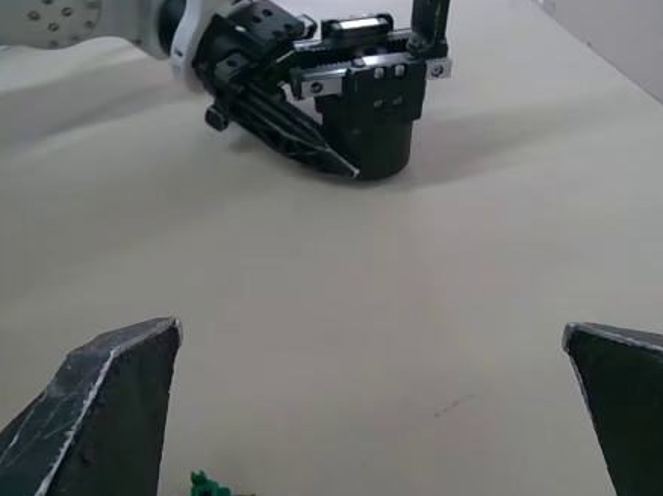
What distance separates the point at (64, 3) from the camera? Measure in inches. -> 12.4 inches
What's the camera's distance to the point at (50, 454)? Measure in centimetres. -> 6.0 centimetres
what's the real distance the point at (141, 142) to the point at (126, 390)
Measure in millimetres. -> 287 millimetres
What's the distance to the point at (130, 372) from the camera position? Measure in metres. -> 0.080 metres
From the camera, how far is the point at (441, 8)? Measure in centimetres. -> 27.6 centimetres
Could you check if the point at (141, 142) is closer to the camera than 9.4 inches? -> no
